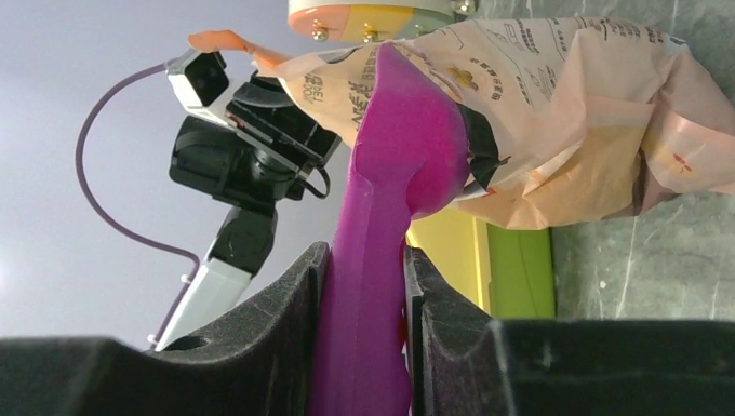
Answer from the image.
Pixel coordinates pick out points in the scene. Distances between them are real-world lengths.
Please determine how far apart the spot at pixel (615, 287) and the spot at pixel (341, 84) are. Somewhere around 10.6 inches.
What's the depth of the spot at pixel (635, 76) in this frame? It's roughly 9.2 inches from the lens.
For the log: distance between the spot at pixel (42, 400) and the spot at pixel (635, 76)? Around 10.7 inches, point to point.
